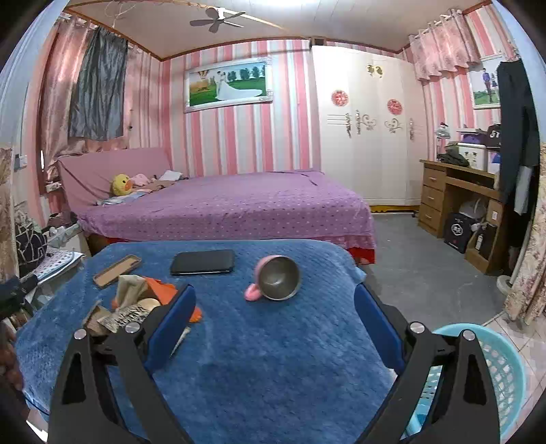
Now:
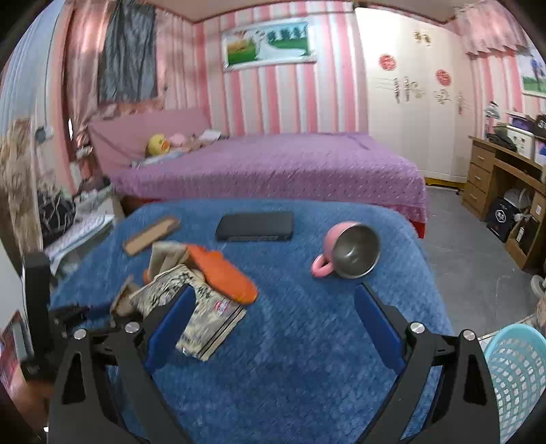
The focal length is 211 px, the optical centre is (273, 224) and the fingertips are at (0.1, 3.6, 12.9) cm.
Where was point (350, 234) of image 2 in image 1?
[275, 265]
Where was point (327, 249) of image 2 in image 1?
[256, 278]
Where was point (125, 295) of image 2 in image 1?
[99, 315]
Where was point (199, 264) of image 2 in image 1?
[155, 293]
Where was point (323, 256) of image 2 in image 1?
[254, 284]
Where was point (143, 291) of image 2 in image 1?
[109, 316]
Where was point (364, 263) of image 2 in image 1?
[288, 288]
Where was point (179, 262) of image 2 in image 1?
[140, 292]
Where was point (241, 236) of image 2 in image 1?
[191, 272]
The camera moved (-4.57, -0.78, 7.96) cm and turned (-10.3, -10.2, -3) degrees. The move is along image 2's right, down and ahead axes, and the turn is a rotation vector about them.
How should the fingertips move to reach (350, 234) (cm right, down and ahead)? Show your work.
Match in image 1: (275, 265)
Lens distortion: too large to triangulate
Depth ≈ 28.8 cm
Right of the camera ≈ 11.0 cm
Down from the camera ≈ 1.4 cm
From the fingertips = (right, down, depth) - fingertips = (11.0, 1.4, 28.8) - (0.1, 3.6, 12.9) = (10.9, -2.2, 15.9) cm
Between the fingers? no
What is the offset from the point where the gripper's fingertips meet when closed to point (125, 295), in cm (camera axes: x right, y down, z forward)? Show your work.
Match in image 1: (99, 315)
Lens distortion: too large to triangulate
Depth ≈ 21.8 cm
Right of the camera ≈ -19.8 cm
Down from the camera ≈ 9.4 cm
From the fingertips = (right, down, depth) - fingertips = (-19.8, 9.4, 21.8) - (0.1, 3.6, 12.9) = (-19.9, 5.8, 8.9) cm
Between the fingers? no
